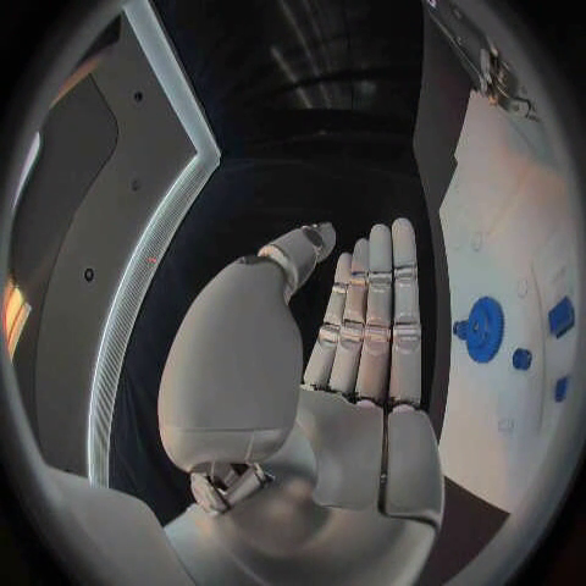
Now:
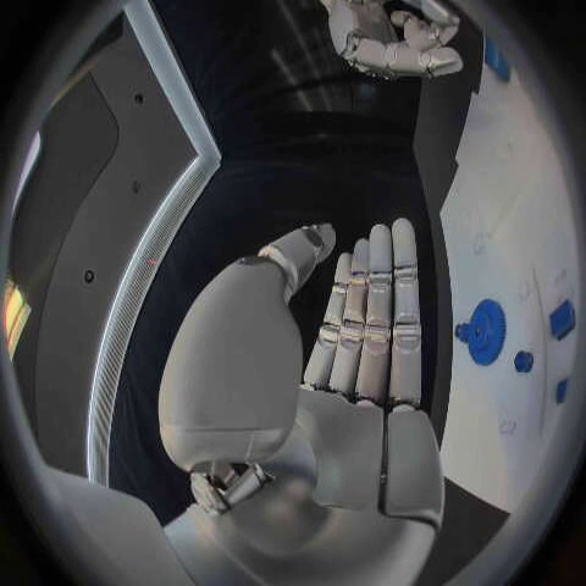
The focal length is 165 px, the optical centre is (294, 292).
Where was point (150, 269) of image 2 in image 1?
[150, 267]
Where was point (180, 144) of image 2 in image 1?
[179, 142]
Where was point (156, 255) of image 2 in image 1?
[156, 253]
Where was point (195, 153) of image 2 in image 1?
[195, 151]
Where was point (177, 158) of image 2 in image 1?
[177, 156]
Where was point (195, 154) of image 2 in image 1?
[195, 152]
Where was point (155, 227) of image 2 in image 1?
[155, 226]
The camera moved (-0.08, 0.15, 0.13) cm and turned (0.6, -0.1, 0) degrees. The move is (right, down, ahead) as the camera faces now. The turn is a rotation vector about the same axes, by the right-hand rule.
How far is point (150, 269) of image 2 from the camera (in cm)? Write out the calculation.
Same point in image 1: (150, 267)
Lens distortion: too large to triangulate
Depth ≈ 111.3 cm
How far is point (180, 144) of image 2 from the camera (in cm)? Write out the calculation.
Same point in image 1: (179, 142)
Lens distortion: too large to triangulate
Depth ≈ 106.4 cm
